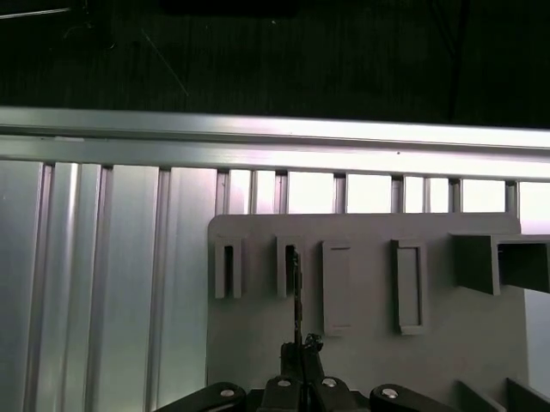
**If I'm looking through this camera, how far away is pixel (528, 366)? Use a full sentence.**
Along the camera's viewing axis, pixel (528, 366) is 22.5 cm out.

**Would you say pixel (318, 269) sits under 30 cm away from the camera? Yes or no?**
Yes.

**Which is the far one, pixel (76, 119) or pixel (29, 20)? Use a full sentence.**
Comparing how far pixel (76, 119) and pixel (29, 20) are from the camera, the farther is pixel (29, 20).

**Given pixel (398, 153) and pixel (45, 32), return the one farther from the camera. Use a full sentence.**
Of pixel (398, 153) and pixel (45, 32), the more remote from the camera is pixel (45, 32).

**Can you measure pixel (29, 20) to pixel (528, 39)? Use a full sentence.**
The segment joining pixel (29, 20) and pixel (528, 39) has a length of 152.6 cm.

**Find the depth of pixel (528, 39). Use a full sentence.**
Measured from the camera, pixel (528, 39) is 104.6 cm away.

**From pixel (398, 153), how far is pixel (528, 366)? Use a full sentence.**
Pixel (398, 153) and pixel (528, 366) sit about 16.7 cm from each other.

